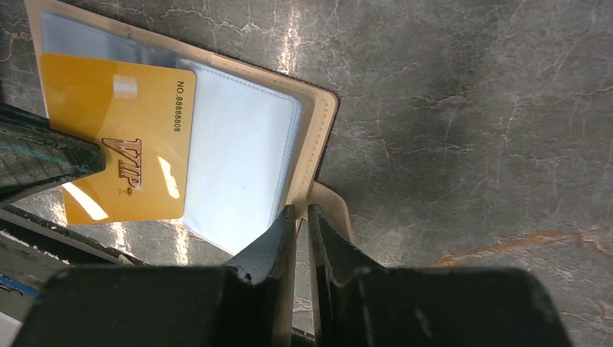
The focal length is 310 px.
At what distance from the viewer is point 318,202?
149 mm

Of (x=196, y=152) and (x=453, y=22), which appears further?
(x=196, y=152)

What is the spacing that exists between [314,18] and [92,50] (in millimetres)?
110

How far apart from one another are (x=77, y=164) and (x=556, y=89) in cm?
18.6

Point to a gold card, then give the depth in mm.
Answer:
[123,144], 143 mm

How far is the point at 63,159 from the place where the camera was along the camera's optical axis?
12.8 centimetres

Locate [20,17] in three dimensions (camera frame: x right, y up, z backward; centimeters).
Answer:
(-15.1, 8.3, -16.5)

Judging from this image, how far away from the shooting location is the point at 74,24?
0.15m

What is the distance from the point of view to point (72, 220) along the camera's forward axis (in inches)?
6.06

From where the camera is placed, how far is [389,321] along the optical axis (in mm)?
30

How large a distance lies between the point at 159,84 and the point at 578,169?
168 millimetres

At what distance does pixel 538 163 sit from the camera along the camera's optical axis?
11.4 cm

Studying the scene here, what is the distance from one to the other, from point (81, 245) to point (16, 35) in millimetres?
153

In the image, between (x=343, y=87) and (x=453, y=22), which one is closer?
(x=453, y=22)

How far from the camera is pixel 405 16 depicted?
0.11 metres

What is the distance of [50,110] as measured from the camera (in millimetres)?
126

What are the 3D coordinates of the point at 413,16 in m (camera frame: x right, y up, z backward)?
(0.038, 0.056, -0.109)

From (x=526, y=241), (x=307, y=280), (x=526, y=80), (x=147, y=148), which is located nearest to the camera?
(x=526, y=80)
